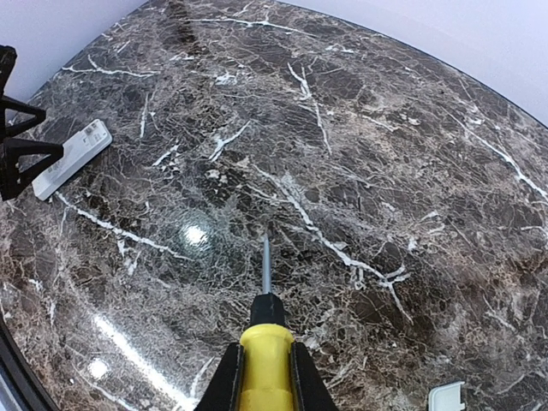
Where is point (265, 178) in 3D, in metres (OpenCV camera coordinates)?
(-0.001, -0.030, 0.313)

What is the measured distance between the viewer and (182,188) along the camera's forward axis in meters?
0.316

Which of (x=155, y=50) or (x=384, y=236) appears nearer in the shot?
(x=384, y=236)

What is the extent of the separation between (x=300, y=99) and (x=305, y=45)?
12.5cm

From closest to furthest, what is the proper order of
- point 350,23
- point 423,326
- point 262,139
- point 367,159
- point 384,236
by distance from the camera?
1. point 423,326
2. point 384,236
3. point 367,159
4. point 262,139
5. point 350,23

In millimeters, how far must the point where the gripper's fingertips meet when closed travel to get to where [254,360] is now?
15

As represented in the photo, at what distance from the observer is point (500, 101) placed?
0.342m

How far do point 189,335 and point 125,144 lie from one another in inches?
10.04

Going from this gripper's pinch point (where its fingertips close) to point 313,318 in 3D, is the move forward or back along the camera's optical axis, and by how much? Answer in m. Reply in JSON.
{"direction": "forward", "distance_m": 0.155}

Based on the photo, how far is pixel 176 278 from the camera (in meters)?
0.274

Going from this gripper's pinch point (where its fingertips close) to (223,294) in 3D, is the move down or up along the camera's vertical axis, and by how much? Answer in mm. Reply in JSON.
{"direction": "down", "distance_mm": 31}

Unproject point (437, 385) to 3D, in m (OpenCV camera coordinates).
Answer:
(0.160, 0.168, 0.207)

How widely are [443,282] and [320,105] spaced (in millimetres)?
250

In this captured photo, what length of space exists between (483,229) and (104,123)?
514 millimetres

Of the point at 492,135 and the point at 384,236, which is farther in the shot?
the point at 492,135

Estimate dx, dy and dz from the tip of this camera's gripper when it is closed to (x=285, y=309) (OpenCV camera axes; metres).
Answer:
(0.017, 0.041, 0.160)

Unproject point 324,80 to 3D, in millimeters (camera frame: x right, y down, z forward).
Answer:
(80, -172, 371)

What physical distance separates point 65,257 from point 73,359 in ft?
0.396

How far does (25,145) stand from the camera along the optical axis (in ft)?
0.727

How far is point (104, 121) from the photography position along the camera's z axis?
37.9 centimetres

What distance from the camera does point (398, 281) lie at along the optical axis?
0.255 m

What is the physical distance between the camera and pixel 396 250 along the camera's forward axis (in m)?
0.267

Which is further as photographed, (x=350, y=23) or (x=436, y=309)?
(x=350, y=23)

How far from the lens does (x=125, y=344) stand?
0.248m

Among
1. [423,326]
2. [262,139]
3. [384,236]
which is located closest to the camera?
[423,326]

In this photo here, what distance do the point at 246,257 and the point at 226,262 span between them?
20 millimetres

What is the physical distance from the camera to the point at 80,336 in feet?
0.828
